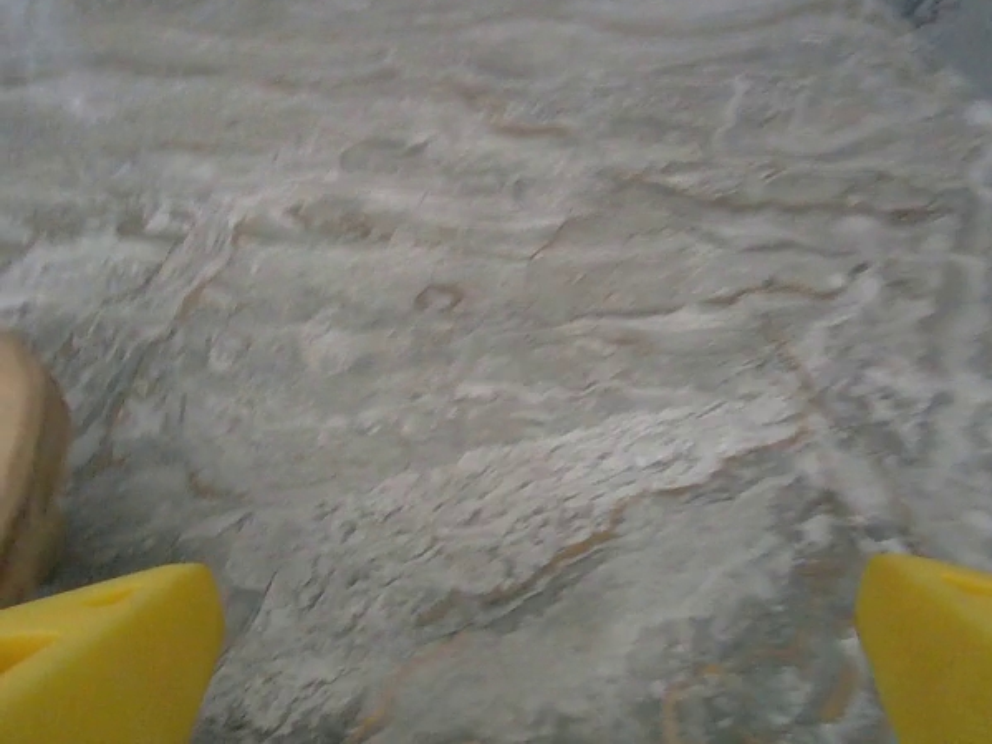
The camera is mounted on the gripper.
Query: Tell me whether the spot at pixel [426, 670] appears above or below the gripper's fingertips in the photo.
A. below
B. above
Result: A
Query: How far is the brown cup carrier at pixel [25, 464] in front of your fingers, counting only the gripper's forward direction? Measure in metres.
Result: 0.017m
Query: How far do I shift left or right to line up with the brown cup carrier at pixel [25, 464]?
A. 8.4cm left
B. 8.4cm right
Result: A
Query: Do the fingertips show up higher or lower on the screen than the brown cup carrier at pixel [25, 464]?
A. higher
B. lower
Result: B
